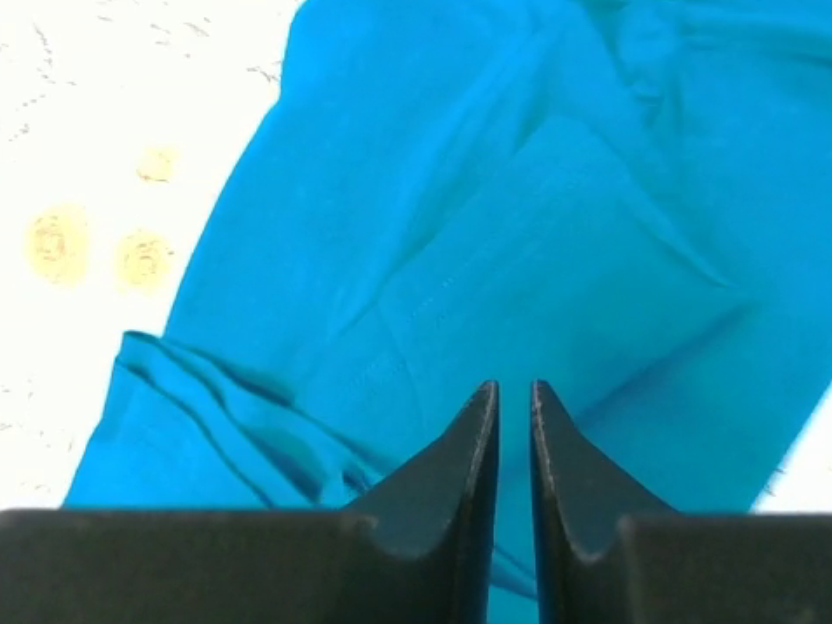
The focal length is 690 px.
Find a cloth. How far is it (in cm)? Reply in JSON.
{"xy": [527, 166], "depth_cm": 22.1}
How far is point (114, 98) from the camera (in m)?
0.27
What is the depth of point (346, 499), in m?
0.23
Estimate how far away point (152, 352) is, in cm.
25.4
